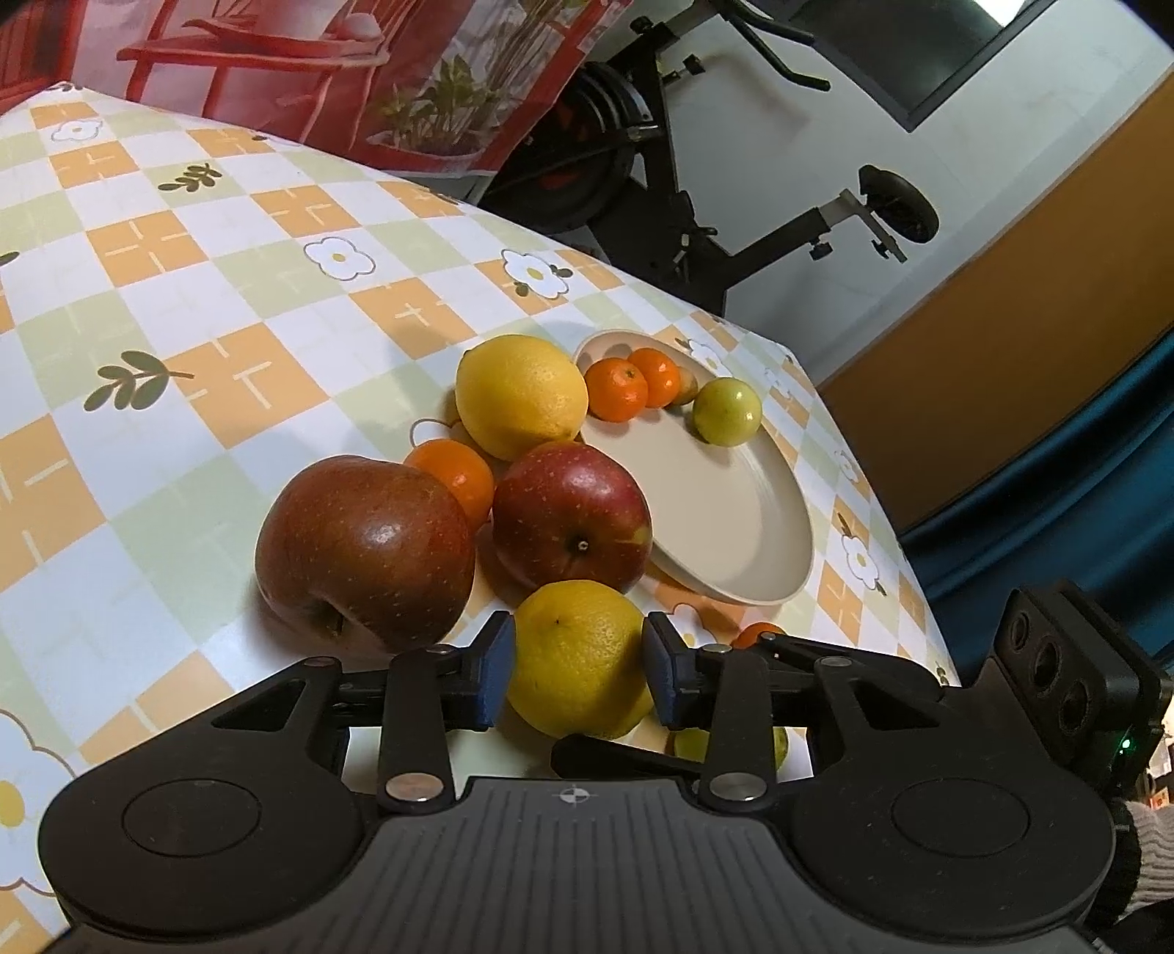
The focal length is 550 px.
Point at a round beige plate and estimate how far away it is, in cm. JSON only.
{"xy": [731, 525], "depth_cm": 33.8}
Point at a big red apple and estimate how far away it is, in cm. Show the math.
Position in the image: (572, 514)
Endpoints: (492, 512), (650, 518)
Size in pixels = sqrt((650 - 492)^2 + (518 - 512)^2) = 158 px
Real size ≈ 5.8 cm
Distance = focal length * real size / size in pixels = 550 * 5.8 / 158 = 20.2 cm
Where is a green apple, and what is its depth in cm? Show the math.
Position in the image: (727, 409)
Endpoints: (726, 377), (726, 446)
Size in pixels = 446 - 377 = 69 px
Real size ≈ 4.6 cm
Distance = focal length * real size / size in pixels = 550 * 4.6 / 69 = 36.7 cm
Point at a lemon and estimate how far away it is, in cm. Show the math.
Position in the image: (519, 392)
Endpoints: (459, 415), (578, 371)
Size in pixels = sqrt((578 - 459)^2 + (415 - 371)^2) = 127 px
Real size ≈ 5.5 cm
Distance = focal length * real size / size in pixels = 550 * 5.5 / 127 = 23.8 cm
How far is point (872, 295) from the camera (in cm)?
124.4
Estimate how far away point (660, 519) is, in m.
0.30
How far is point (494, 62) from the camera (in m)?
0.81
